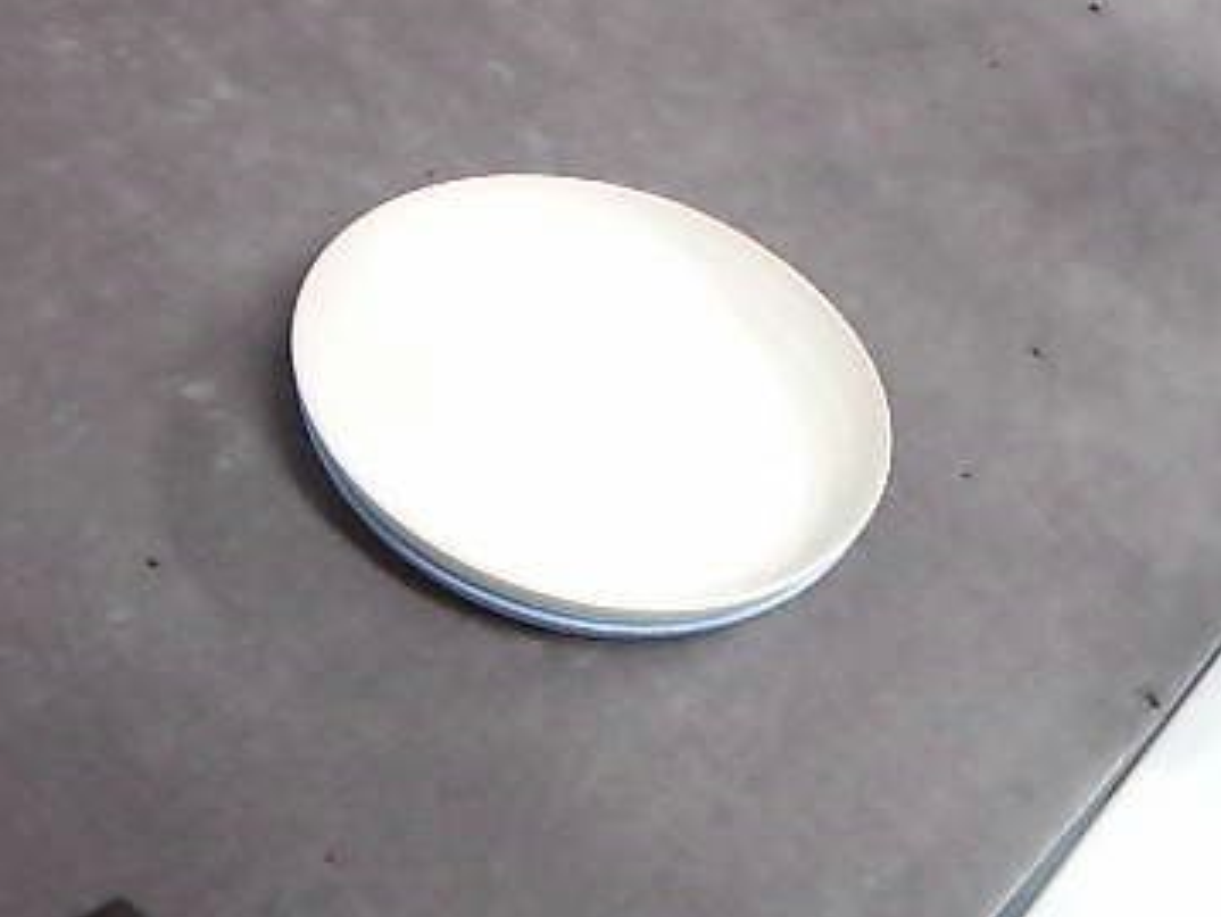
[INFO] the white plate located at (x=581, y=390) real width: 20 centimeters
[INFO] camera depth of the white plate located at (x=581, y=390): 54 centimeters
